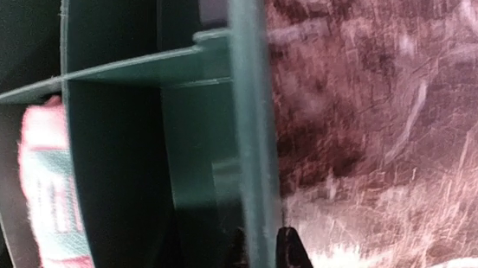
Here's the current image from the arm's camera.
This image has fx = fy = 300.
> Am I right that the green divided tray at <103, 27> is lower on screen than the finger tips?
no
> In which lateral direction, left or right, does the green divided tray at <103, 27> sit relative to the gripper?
left
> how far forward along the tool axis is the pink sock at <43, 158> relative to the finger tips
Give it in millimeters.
21 mm
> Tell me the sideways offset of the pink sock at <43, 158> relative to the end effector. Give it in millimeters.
left 87 mm
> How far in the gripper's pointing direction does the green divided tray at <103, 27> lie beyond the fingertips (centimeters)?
5.1 cm
